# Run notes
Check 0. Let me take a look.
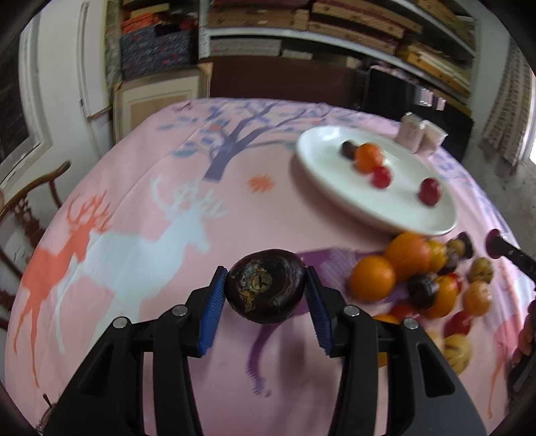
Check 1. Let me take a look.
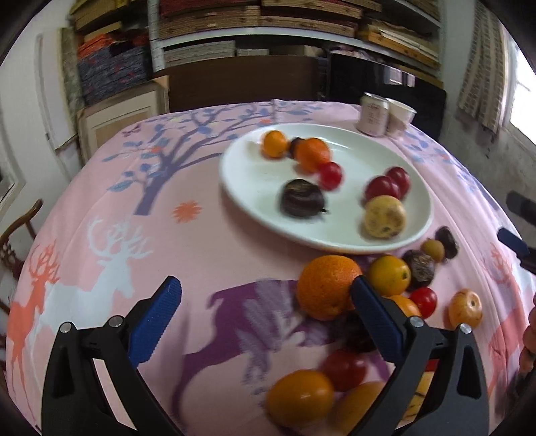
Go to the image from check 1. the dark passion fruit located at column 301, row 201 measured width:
1.7 inches
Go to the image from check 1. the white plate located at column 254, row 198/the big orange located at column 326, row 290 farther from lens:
The white plate
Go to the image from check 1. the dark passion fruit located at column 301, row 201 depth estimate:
7.2 inches
